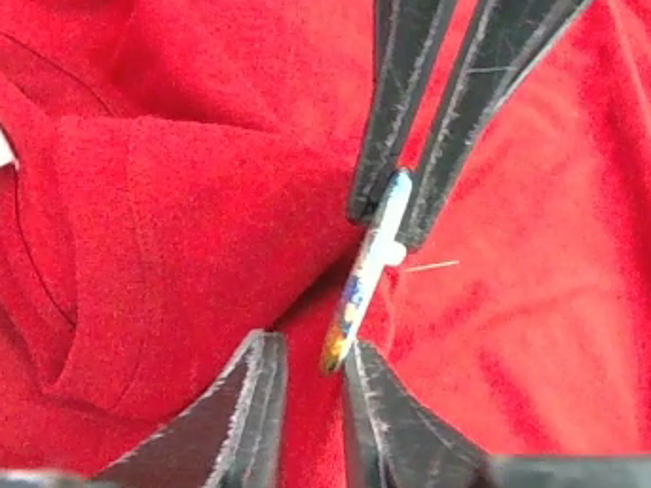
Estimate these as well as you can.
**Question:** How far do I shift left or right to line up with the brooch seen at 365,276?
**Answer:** Right by 1.0 cm.

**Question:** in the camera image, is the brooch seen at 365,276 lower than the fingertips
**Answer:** No.

